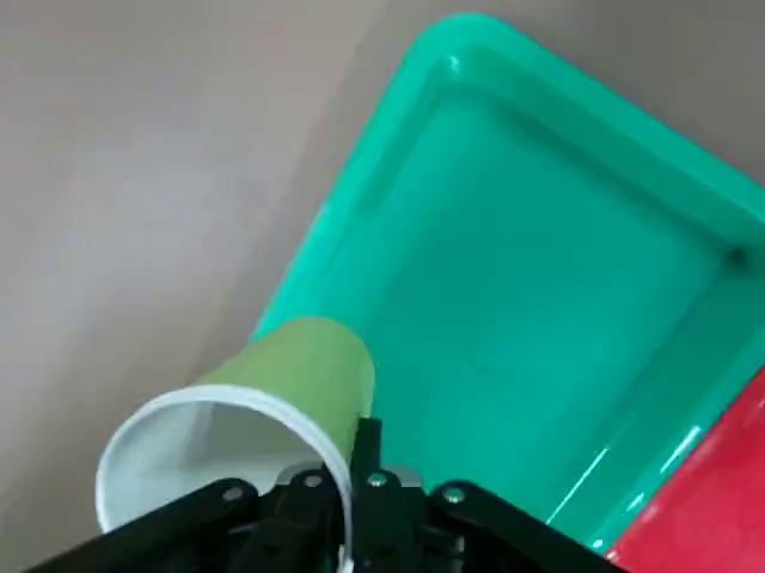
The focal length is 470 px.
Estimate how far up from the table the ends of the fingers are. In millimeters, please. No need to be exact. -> approx. 149 mm
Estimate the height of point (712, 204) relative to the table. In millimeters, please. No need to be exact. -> approx. 28 mm
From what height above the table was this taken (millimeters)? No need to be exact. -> approx. 290 mm
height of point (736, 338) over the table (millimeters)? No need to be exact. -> approx. 30 mm
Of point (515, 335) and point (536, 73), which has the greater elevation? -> point (536, 73)
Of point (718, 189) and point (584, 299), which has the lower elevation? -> point (584, 299)
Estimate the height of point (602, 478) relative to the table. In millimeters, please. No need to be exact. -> approx. 16 mm
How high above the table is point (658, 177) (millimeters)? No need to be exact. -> approx. 24 mm
